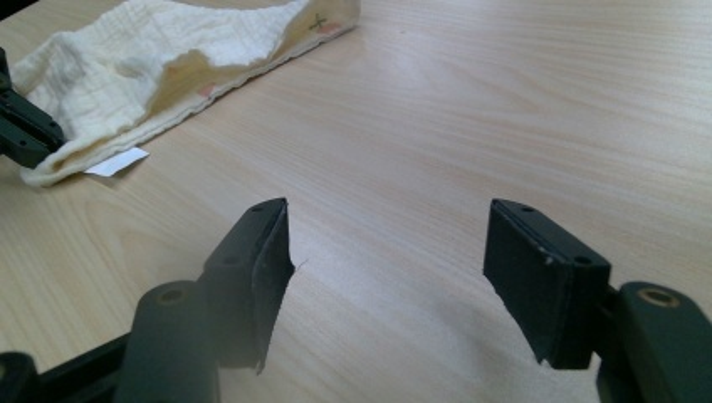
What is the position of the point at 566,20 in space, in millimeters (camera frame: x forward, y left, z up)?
(221, -129, 110)

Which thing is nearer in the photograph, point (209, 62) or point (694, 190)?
point (694, 190)

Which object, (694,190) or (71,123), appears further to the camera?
(71,123)

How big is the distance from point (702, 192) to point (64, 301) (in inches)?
10.77

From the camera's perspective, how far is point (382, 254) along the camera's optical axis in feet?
0.493

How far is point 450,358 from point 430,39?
19.6 centimetres

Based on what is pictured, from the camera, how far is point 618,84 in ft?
0.593

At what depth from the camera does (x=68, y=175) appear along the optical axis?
223 millimetres

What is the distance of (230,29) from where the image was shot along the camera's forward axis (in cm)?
27.2

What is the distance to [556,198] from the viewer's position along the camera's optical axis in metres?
0.150

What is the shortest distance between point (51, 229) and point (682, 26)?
0.362m

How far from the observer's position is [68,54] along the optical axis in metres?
0.267

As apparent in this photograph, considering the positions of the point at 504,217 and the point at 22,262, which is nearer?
the point at 504,217

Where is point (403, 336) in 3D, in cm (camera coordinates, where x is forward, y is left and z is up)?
(12.9, -1.7, -4.8)

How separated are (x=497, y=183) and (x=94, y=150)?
0.241 metres

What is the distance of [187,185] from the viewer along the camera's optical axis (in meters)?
0.199

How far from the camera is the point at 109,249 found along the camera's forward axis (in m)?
0.182
